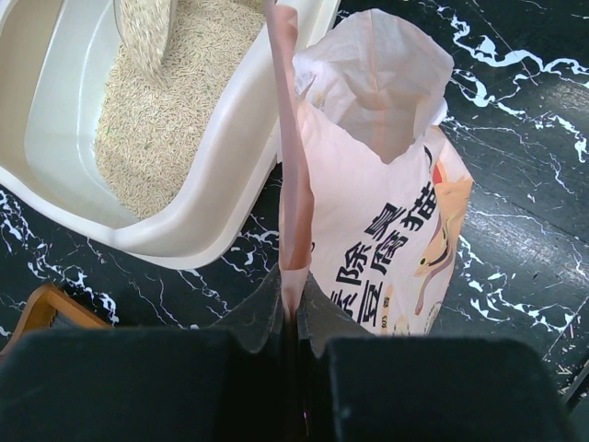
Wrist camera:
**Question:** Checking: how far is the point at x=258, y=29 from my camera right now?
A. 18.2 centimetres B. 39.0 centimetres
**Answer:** B

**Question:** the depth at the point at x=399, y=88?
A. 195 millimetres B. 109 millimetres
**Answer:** A

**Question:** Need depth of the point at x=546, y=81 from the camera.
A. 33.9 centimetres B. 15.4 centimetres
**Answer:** A

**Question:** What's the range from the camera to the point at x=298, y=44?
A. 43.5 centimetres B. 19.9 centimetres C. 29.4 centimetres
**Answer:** C

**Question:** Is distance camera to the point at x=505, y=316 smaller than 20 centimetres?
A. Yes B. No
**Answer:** B

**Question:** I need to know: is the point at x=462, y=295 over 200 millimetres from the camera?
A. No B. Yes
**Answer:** B

